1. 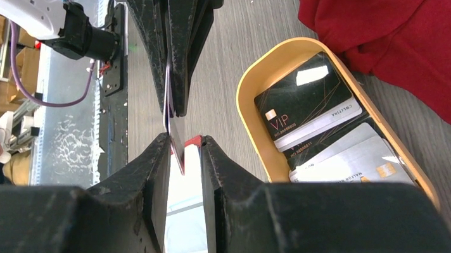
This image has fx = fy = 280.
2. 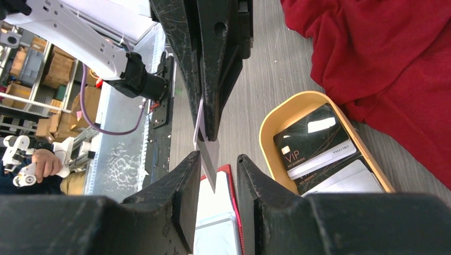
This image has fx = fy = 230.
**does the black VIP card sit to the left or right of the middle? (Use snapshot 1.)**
Right

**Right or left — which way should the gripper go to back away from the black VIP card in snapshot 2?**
Left

